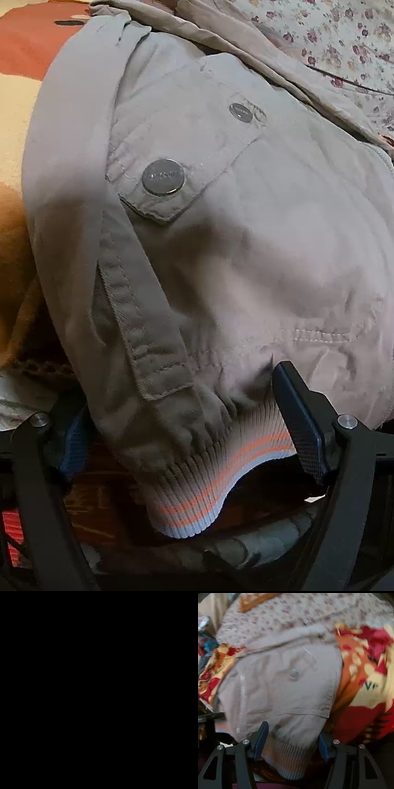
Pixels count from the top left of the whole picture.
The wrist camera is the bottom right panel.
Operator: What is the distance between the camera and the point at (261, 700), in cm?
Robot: 17.1 cm
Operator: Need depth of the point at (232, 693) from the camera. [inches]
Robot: 7.9 in
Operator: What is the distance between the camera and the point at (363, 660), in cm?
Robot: 17.0 cm
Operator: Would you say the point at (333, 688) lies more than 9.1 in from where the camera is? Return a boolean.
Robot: false
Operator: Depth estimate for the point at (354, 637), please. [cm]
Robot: 25.3 cm
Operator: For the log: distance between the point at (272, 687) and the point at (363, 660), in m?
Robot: 0.220 m
